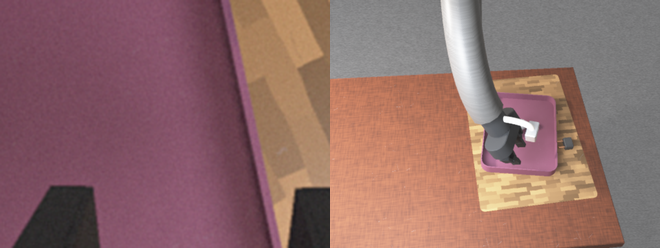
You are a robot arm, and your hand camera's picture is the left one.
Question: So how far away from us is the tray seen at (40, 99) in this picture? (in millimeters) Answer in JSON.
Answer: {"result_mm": 165}

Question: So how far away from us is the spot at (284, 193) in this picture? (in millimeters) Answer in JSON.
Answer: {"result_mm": 159}

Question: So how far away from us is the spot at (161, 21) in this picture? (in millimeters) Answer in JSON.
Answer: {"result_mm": 160}

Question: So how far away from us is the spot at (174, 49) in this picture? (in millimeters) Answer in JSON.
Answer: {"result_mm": 160}

